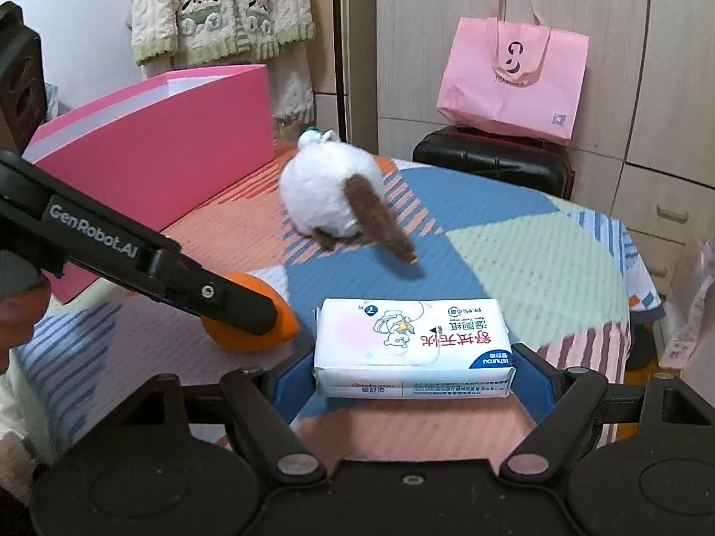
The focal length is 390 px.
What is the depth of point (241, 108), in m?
0.336
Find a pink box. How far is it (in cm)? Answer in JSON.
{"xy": [157, 148], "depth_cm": 25.9}
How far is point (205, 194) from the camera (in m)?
0.328
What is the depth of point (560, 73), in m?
0.717
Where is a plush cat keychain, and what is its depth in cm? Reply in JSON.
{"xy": [335, 195], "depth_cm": 24.1}
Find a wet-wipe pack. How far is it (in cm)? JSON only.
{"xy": [413, 346], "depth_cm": 13.5}
